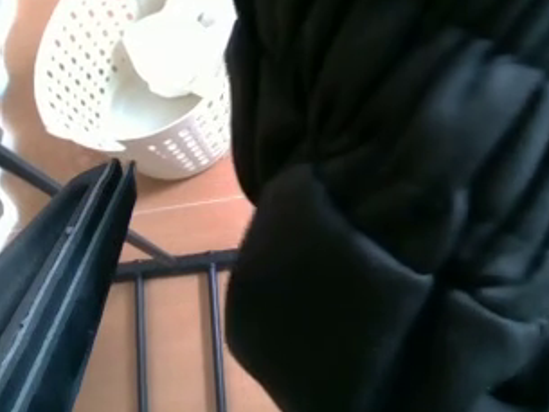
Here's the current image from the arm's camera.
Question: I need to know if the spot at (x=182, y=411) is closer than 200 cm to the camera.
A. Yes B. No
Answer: A.

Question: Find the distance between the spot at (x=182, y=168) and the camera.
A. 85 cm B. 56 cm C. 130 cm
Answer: C.

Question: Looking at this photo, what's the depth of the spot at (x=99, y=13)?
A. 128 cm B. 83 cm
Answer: A.

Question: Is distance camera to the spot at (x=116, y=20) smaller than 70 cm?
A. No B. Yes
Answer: A.

